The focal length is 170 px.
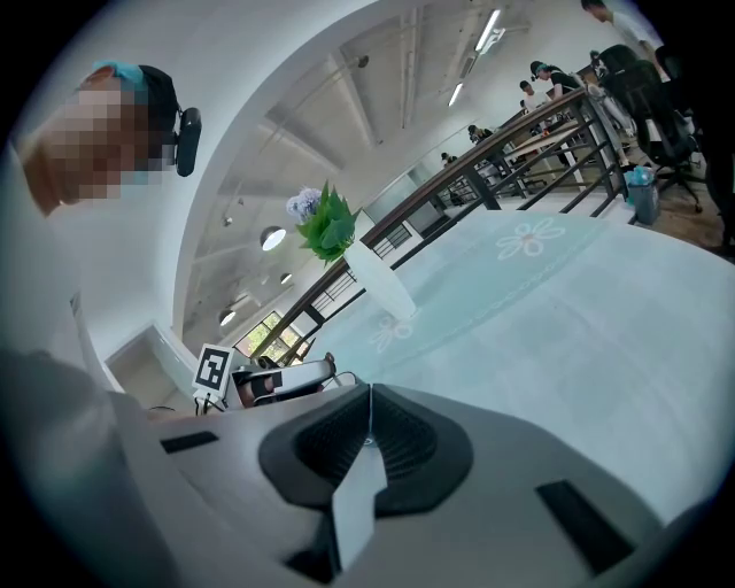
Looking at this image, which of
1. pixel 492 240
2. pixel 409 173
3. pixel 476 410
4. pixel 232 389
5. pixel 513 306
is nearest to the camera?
pixel 476 410

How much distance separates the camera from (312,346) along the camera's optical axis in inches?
33.72

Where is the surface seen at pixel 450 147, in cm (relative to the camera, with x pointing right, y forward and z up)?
(270.3, 440.7, 492.4)

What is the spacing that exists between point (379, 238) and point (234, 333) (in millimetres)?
6121

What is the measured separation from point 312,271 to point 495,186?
572.0 centimetres

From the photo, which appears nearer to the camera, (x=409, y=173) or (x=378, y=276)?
(x=378, y=276)

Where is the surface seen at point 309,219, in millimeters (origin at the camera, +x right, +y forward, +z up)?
(-133, 356, 168)

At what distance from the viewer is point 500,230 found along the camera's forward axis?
1.302 ft

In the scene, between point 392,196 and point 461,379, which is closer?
point 461,379

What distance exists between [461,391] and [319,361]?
0.182 metres

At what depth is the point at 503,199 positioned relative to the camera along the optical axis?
2.443 meters

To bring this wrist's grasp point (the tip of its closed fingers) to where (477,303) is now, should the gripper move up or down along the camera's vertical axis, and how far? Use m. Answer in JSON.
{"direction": "up", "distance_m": 0.039}

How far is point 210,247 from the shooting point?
8.971ft

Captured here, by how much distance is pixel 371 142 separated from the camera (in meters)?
4.315

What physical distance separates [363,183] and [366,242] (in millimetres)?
5201

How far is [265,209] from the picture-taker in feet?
11.468

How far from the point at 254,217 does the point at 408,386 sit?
4553 mm

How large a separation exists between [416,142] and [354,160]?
2.073 meters

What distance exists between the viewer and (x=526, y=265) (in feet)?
0.792

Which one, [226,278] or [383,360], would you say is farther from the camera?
[226,278]

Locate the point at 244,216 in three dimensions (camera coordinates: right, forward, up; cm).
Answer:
(-269.1, 305.6, 169.8)

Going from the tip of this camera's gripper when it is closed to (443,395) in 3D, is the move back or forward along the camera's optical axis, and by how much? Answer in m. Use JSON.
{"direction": "forward", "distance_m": 0.085}

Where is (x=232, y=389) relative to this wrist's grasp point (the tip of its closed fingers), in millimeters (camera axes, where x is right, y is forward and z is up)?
(-159, 56, -62)

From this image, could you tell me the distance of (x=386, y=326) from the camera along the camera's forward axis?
1.487 ft

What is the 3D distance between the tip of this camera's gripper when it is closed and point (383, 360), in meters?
0.257

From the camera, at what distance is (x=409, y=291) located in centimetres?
52.3

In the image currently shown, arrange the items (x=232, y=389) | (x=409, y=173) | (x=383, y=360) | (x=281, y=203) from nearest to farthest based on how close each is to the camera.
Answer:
(x=232, y=389) < (x=383, y=360) < (x=281, y=203) < (x=409, y=173)
